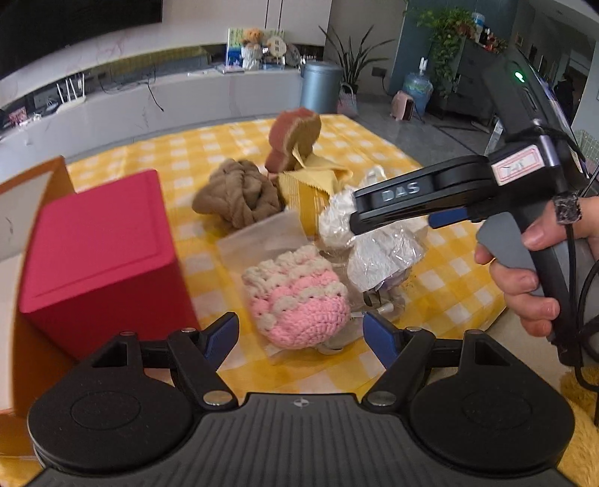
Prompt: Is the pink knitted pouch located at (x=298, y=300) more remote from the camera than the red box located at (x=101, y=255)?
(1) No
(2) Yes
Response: 2

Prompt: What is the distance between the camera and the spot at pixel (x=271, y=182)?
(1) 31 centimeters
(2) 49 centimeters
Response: 1

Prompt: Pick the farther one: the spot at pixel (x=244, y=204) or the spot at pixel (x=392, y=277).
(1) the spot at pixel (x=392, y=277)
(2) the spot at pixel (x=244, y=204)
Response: 2

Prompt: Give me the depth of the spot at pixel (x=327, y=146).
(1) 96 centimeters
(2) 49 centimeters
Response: 2

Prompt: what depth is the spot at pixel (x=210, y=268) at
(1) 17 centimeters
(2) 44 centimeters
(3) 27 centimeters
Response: 3

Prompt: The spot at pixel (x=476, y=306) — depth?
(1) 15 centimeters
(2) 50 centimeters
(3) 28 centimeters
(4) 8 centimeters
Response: 3

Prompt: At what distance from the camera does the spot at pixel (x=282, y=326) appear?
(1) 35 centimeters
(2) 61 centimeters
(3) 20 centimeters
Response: 3

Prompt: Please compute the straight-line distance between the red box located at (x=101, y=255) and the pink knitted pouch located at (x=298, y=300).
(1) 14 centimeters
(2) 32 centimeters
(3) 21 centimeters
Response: 1

